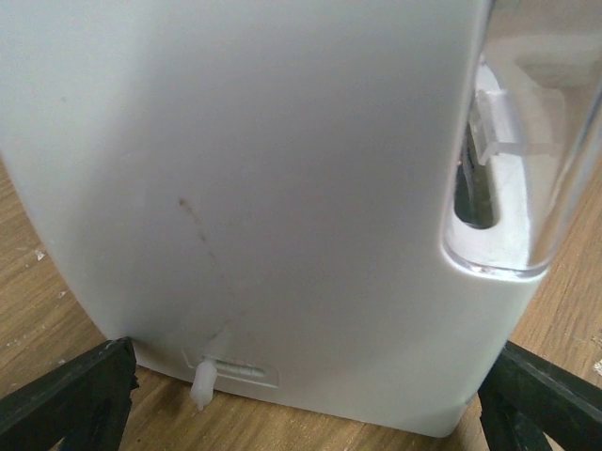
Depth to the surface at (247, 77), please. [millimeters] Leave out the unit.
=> 45
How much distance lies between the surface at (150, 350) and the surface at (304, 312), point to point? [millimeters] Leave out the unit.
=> 52
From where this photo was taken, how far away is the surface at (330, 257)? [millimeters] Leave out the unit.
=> 60
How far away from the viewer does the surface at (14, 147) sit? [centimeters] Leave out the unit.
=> 6.1
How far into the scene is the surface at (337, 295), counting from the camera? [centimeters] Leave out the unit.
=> 6.6
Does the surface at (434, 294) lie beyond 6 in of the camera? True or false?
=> False.
